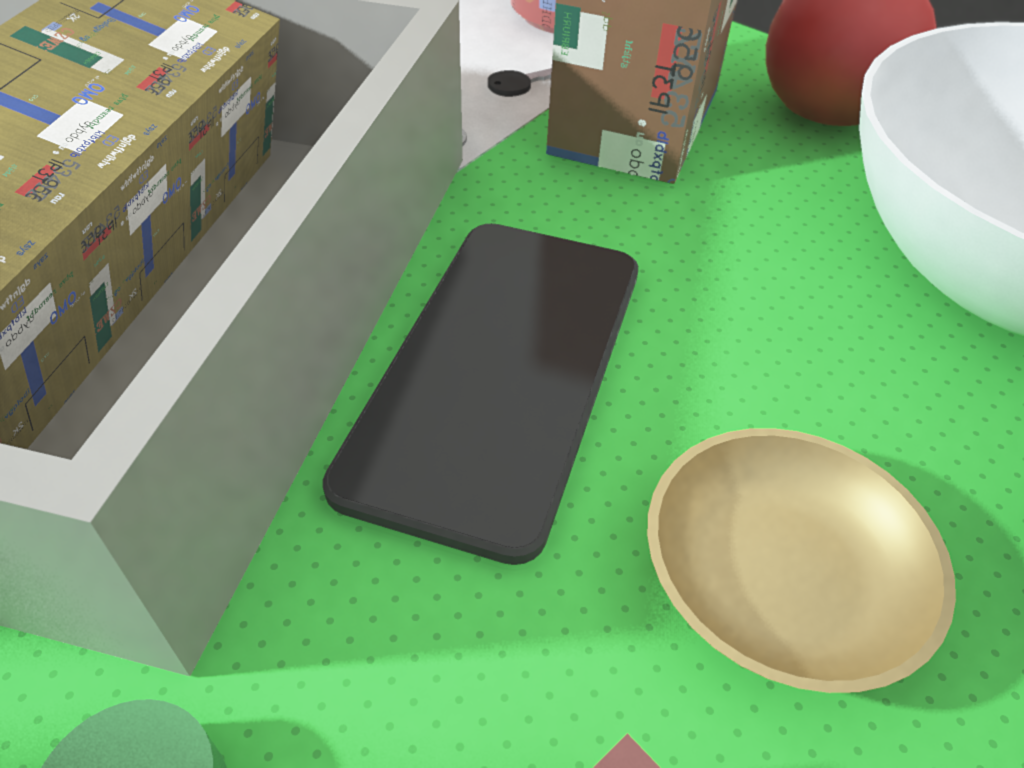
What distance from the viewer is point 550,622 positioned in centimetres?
23.2

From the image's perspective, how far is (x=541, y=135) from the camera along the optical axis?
0.409m

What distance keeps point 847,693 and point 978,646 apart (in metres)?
0.043

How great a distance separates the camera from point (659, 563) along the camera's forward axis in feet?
0.740

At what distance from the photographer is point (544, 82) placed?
443 millimetres

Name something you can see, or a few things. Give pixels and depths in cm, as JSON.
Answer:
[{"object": "bowl", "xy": [801, 560], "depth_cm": 24.4}]

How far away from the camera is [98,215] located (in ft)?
0.825

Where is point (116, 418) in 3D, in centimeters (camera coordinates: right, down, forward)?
(-8.8, 0.8, 18.1)

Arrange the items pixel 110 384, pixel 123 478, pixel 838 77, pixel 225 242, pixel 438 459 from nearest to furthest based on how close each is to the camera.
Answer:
pixel 123 478, pixel 438 459, pixel 110 384, pixel 225 242, pixel 838 77

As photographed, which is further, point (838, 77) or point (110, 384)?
point (838, 77)

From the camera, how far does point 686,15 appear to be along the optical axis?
1.067 ft

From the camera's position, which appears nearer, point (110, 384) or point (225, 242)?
point (110, 384)

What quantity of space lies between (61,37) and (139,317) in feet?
0.329

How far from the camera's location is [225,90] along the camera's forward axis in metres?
0.307

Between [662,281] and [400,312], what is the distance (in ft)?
0.353

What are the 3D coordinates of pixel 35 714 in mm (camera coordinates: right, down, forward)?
(-124, 86, 212)

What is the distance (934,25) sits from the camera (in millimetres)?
383

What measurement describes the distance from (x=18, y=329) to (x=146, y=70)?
0.111 metres
